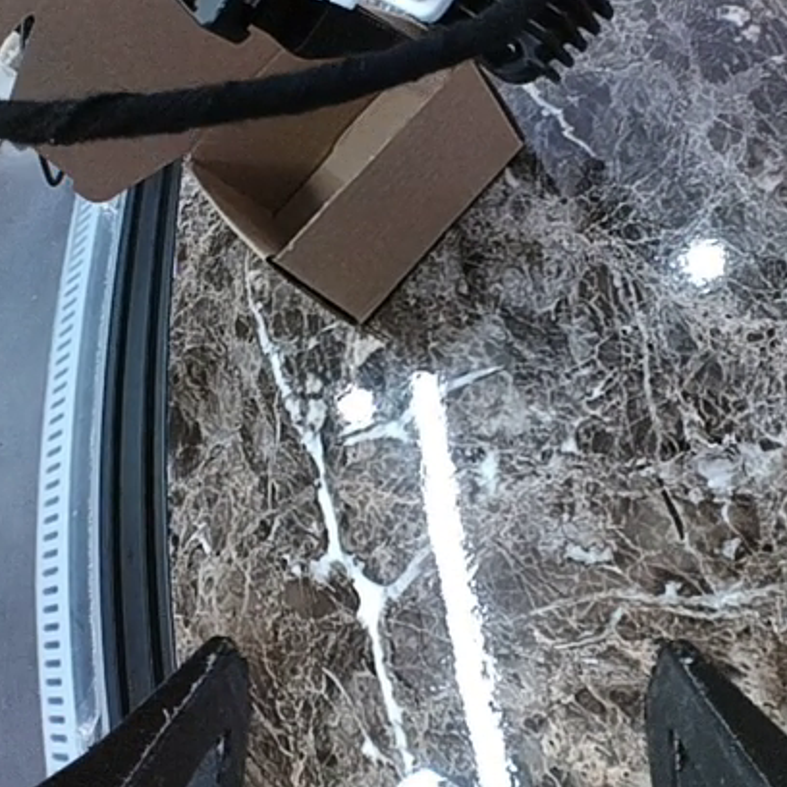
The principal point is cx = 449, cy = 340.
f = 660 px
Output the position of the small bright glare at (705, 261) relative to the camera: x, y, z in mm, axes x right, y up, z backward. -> 92, 29, -223
